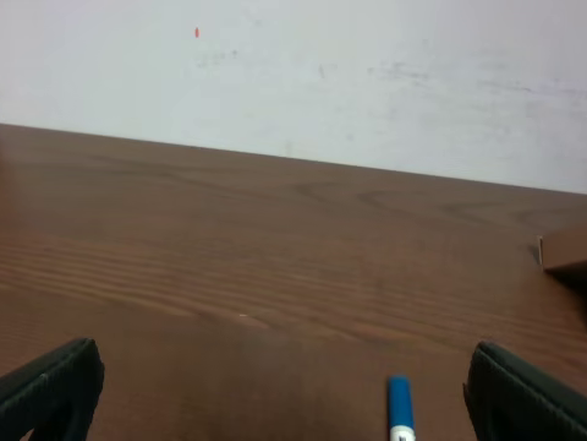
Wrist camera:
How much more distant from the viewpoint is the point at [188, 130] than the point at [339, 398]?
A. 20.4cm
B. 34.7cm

B

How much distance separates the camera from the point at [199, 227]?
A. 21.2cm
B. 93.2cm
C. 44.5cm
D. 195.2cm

C

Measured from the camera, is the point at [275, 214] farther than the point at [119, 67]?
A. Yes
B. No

B

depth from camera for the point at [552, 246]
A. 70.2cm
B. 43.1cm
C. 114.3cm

B

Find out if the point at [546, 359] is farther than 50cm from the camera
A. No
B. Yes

A

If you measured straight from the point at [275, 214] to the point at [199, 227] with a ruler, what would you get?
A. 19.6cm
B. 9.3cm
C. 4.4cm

B

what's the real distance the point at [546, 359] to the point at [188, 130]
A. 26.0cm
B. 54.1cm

B

